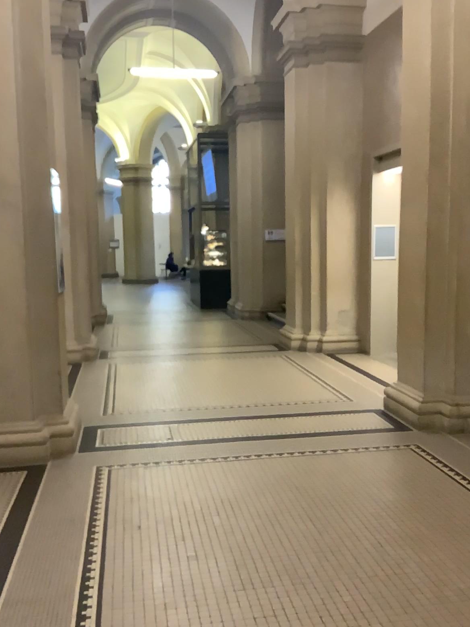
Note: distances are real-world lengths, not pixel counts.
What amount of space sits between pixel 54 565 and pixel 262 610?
3.43 ft

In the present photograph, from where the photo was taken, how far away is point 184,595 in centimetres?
279

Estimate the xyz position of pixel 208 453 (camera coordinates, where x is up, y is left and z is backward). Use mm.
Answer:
(-1012, 192, -4645)

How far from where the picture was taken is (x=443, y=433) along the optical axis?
491 cm

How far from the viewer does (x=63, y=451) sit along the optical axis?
470cm

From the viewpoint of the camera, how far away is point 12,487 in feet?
13.5

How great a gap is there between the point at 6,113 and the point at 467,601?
3.95m

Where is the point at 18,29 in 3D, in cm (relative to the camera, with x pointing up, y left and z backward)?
(192, 147, -439)

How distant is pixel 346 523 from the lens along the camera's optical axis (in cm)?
351

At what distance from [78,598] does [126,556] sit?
0.40 meters

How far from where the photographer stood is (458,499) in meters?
3.77

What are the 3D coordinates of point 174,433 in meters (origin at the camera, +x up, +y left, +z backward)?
(-0.92, 0.46, -4.99)

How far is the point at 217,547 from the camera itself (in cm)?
324

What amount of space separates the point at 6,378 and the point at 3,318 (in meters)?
0.43

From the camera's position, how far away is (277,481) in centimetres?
412

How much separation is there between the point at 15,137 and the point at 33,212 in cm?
52

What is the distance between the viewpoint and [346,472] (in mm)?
4266
